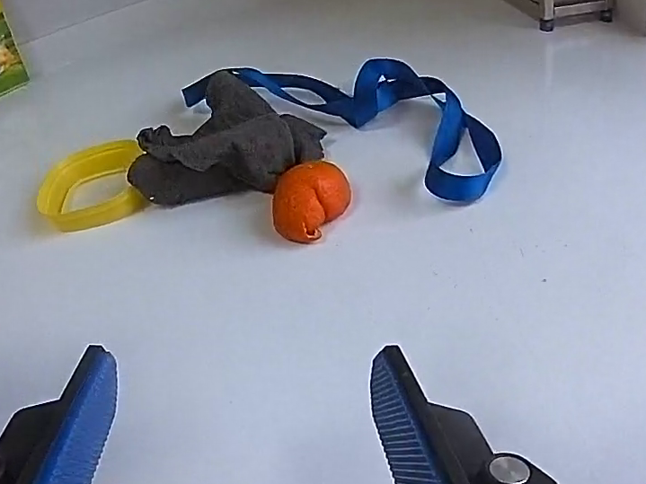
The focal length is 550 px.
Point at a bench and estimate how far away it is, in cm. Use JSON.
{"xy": [645, 250], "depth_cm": 20.9}
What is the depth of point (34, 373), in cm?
24.9
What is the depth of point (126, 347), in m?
0.248
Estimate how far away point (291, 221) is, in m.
0.266
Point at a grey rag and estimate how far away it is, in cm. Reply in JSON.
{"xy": [218, 152], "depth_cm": 28.6}
